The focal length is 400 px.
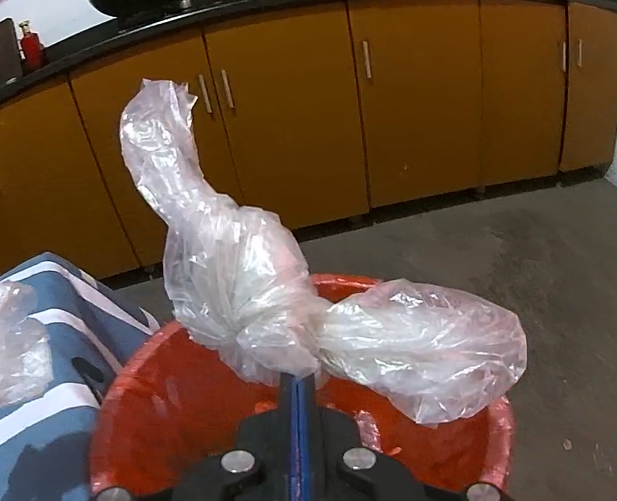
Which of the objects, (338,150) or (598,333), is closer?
(598,333)

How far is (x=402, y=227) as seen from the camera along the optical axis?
4.174 ft

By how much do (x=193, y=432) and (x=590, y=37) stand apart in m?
1.591

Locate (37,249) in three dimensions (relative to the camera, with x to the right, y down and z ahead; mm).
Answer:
(-874, -22, 1076)

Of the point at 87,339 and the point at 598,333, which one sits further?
the point at 598,333

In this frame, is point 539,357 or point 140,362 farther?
point 539,357

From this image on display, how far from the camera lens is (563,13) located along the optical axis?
3.124ft

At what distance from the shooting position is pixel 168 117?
14.1 centimetres

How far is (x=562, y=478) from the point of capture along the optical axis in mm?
539

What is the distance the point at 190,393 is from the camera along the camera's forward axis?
32.0cm

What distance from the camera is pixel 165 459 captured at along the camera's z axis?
0.275 m

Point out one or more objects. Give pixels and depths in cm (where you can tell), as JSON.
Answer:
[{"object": "red bin", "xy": [143, 419], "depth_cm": 26.5}, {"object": "knotted clear plastic bag", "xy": [272, 302]}]

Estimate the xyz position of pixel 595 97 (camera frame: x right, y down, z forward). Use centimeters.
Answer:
(107.5, -59.9, 112.8)

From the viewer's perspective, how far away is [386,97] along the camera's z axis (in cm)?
106.6

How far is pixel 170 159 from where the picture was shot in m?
0.135

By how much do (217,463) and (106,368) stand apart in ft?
1.121

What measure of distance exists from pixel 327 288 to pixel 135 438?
197 mm

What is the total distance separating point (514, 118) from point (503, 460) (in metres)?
1.265
